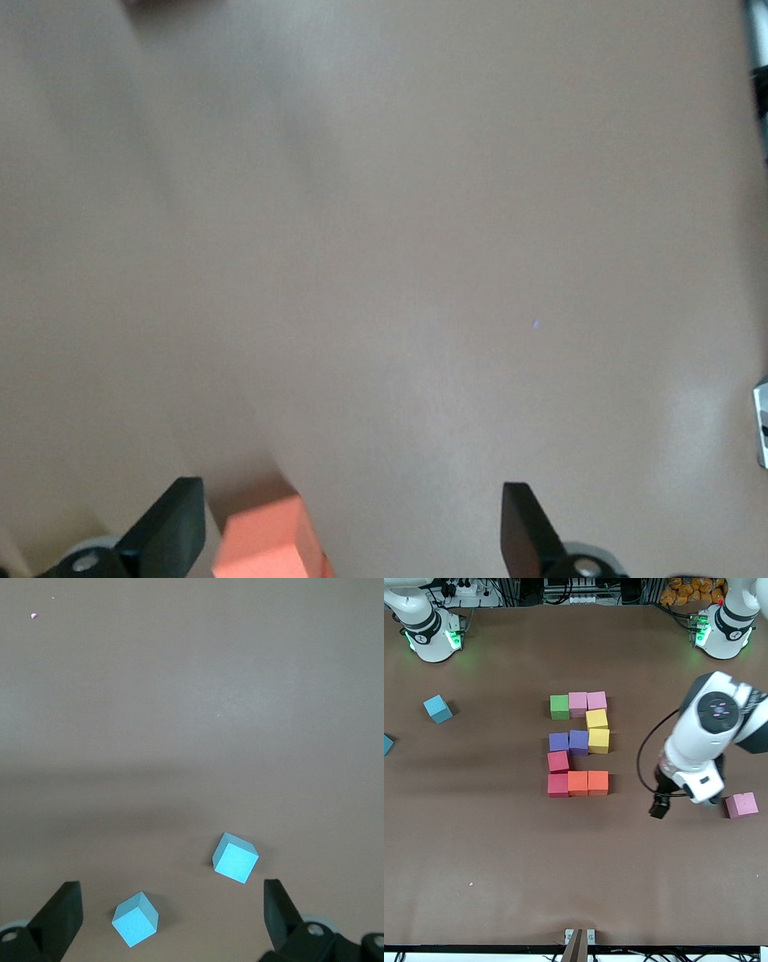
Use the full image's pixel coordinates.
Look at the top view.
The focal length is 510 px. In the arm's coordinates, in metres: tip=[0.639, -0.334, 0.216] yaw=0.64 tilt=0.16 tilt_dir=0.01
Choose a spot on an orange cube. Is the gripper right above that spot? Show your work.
Orange cube: pixel (268, 568)
Going straight down, the gripper lands at: (334, 346)
Error right in the picture ≈ -0.051 m
Error up in the picture ≈ -0.135 m
Picture right, in the arm's axes = (cos(yaw), sin(yaw)) = (cos(0.64), sin(0.64)) = (0.802, 0.597)
Picture up, in the arm's axes = (-sin(yaw), cos(yaw)) = (-0.597, 0.802)
Move = error right × picture right + error up × picture up = -0.051 × (0.802, 0.597) + (-0.135) × (-0.597, 0.802) = (0.040, -0.139) m
Goal = tip + move = (0.639, -0.334) + (0.040, -0.139) = (0.679, -0.473) m
Length of the move = √(0.040² + (-0.139)²) = 0.145 m
Lined up (within 0.02 m)? 0.145 ≥ 0.02, so no
